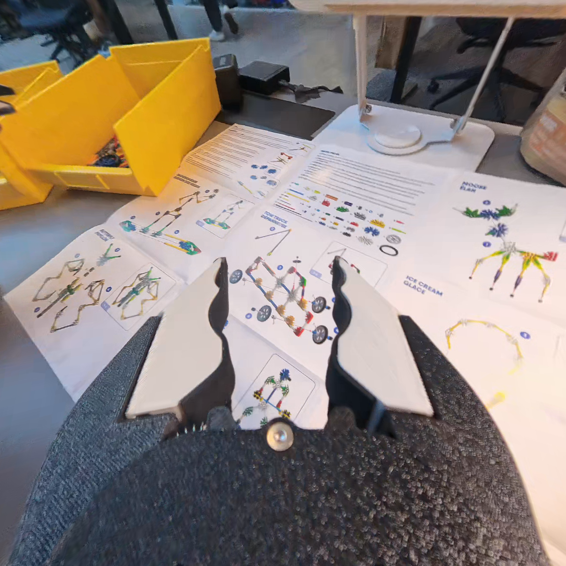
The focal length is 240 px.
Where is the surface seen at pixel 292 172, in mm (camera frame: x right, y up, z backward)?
(13, 159, -344)

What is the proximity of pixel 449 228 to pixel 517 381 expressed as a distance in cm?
15.3

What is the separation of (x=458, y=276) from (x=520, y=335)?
65mm

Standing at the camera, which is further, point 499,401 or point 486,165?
point 486,165

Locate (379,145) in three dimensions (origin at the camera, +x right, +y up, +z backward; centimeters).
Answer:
(14.0, 20.0, -34.5)

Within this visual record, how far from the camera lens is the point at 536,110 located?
0.29 metres

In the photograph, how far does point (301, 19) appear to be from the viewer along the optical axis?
300.8 centimetres

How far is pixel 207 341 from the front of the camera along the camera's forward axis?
0.08 meters

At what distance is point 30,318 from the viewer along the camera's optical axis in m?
0.27

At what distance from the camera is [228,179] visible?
35.6 cm

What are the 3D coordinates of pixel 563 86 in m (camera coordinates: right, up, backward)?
(0.313, 0.219, -0.265)

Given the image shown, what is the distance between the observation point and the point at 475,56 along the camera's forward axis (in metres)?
1.93

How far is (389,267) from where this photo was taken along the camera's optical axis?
245 mm

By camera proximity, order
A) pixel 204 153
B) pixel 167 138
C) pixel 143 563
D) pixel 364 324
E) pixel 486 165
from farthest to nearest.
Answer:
pixel 204 153 > pixel 167 138 > pixel 486 165 > pixel 364 324 > pixel 143 563

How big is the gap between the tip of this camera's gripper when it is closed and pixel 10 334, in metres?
0.33

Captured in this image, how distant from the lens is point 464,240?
0.24 meters

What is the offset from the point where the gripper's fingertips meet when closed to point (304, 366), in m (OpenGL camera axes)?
(0.019, -0.087, -0.053)

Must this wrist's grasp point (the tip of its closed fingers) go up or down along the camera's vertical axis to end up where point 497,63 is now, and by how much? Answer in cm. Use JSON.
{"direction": "up", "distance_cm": 120.3}

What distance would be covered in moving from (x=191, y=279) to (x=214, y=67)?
1.424 ft

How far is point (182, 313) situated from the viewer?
0.299 feet

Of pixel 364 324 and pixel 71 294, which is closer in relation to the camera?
pixel 364 324

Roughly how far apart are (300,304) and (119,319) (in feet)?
0.64

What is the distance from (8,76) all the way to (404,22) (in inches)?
95.06

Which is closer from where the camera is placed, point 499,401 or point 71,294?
point 499,401

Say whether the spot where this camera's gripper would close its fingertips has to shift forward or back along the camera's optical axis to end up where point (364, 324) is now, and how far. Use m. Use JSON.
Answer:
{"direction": "back", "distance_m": 0.066}

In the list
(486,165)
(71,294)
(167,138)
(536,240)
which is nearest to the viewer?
(536,240)

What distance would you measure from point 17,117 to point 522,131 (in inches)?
27.66
